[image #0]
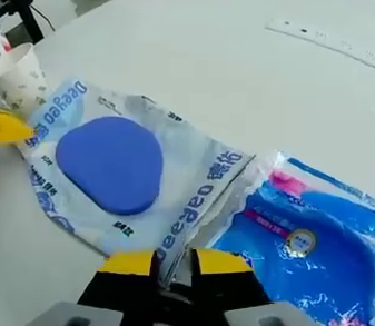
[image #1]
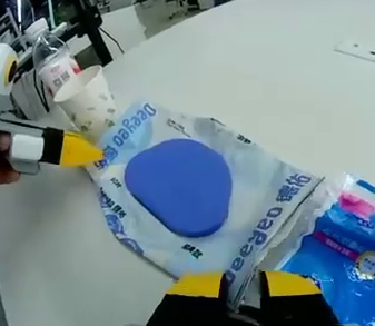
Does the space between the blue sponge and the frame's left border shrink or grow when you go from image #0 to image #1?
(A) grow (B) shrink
(A) grow
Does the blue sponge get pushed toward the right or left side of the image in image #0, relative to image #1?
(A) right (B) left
(B) left
